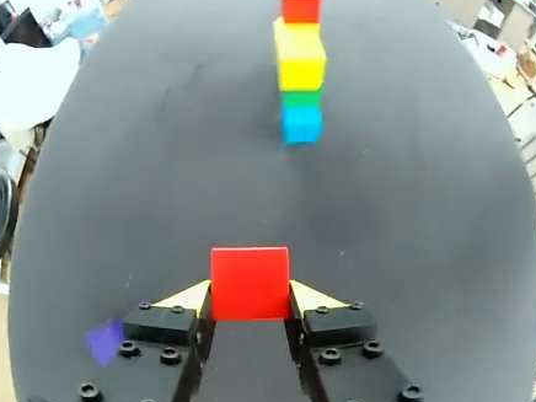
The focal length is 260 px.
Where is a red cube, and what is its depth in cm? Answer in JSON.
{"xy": [250, 278], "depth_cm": 10.0}
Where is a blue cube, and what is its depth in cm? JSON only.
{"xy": [301, 122], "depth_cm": 21.4}
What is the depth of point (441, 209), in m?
0.201
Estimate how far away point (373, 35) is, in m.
0.306
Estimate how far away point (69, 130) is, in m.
0.273
